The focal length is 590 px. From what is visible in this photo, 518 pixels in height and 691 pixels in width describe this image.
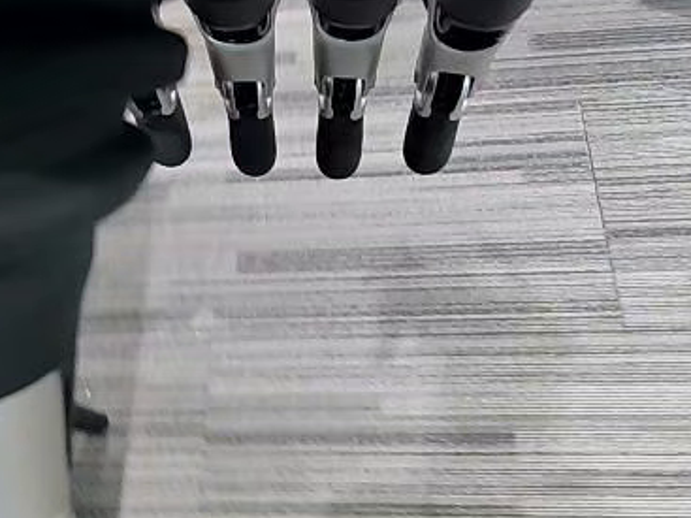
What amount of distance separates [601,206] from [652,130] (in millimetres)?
121

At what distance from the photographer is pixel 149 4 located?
0.225ft

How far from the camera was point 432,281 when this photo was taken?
0.677 meters

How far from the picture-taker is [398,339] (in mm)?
651

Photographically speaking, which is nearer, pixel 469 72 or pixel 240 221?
pixel 469 72

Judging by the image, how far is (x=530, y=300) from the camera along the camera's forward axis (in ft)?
2.177

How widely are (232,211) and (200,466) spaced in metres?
0.302

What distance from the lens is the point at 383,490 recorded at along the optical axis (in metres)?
0.588

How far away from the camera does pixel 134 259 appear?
0.706m

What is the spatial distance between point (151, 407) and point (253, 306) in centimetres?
15.8

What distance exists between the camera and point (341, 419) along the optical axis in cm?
61.8

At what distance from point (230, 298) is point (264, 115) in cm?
51.2

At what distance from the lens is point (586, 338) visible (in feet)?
2.115

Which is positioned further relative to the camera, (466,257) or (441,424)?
(466,257)

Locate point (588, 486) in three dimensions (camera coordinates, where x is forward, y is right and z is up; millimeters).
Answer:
(585, 233, -221)

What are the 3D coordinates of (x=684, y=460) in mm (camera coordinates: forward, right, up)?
(592, 325, -196)

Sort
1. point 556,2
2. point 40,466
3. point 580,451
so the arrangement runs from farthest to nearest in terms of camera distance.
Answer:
point 556,2, point 580,451, point 40,466

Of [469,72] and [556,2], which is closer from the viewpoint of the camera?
[469,72]

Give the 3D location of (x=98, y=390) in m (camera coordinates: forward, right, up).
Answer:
(0.642, -0.278, -0.149)

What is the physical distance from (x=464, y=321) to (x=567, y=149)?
0.253 metres

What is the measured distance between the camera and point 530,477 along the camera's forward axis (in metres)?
0.590

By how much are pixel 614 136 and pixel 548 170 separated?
0.090 m

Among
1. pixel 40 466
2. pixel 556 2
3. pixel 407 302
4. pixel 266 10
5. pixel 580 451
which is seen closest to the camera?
pixel 40 466
